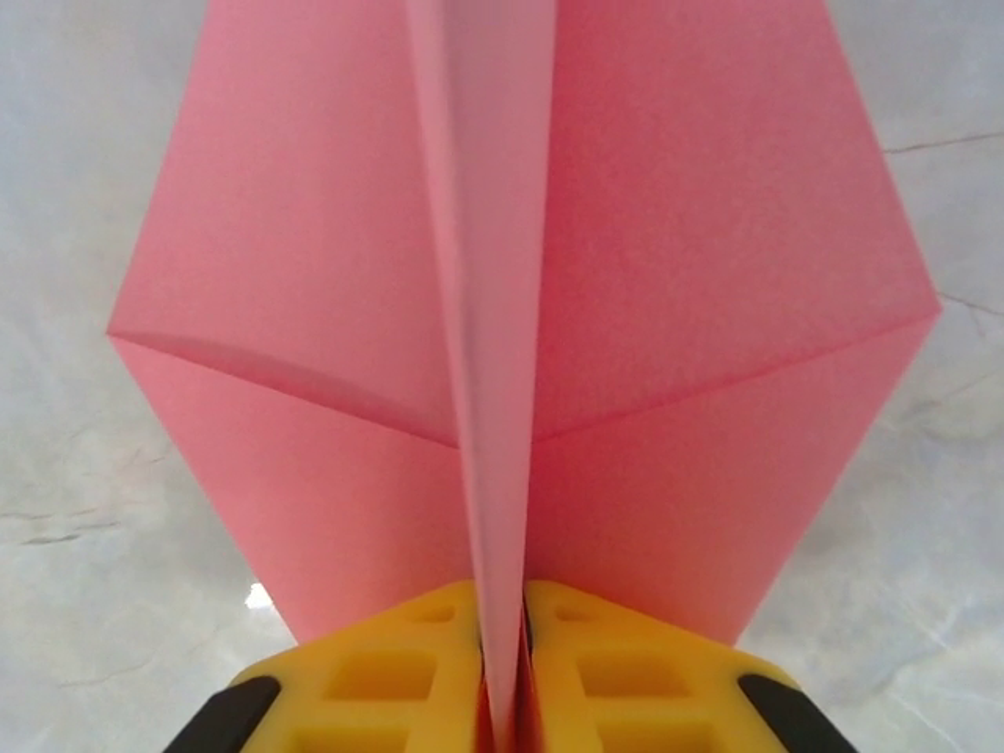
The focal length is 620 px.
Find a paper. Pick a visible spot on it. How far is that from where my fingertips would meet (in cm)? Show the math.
Where the fingertips would meet: pixel (504, 611), depth ≈ 9.3 cm
Paper: pixel (479, 259), depth ≈ 7.3 cm
Forward = object depth − fingertip depth = 7.3 − 9.3 = -2.0 cm
Right of the fingertips ≈ -0.3 cm
Down from the fingertips ≈ -4.9 cm
Total distance = √(forward² + right² + down²) = √((-2.0)² + (-0.3)² + (-4.9)²) = 5.3 cm
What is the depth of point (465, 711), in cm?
5.9
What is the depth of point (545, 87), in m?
0.070
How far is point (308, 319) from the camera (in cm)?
8.0
